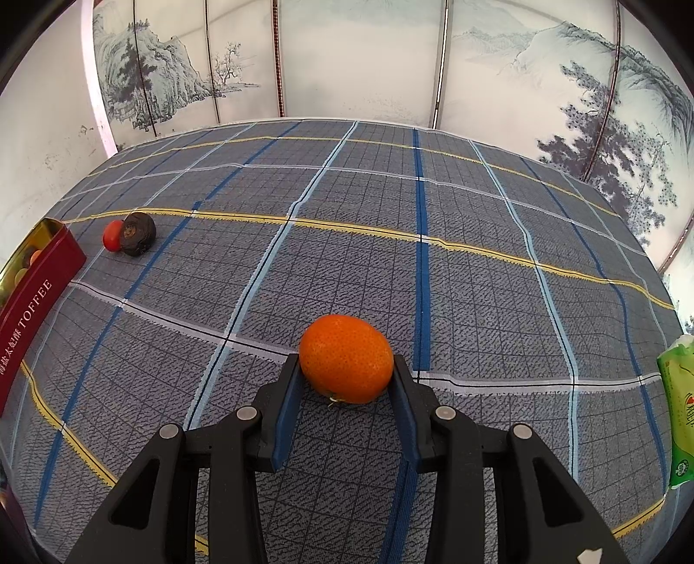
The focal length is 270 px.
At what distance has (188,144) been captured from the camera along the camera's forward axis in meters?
0.389

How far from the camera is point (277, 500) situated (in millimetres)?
86

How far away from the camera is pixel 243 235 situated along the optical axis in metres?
0.194

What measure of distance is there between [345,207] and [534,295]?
167 mm

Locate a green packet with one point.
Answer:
[679,413]

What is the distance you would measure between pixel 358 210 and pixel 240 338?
14.0cm

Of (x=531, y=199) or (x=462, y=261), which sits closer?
(x=462, y=261)

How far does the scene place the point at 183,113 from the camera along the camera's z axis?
3.019 ft

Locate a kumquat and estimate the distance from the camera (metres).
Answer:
[347, 359], 0.095 metres

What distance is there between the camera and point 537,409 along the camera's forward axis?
107 millimetres

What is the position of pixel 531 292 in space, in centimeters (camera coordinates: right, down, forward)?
(13.6, -0.2, 16.0)

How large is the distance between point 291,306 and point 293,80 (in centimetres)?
84.2

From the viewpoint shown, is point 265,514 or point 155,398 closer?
point 265,514

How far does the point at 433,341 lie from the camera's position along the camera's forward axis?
0.445 ft

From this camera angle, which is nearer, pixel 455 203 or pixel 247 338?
pixel 247 338

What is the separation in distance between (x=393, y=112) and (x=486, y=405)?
81.9 cm

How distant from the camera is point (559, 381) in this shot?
11.5 centimetres

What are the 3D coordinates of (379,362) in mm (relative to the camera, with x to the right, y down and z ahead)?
(13, 25, 97)

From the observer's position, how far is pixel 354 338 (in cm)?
9.9
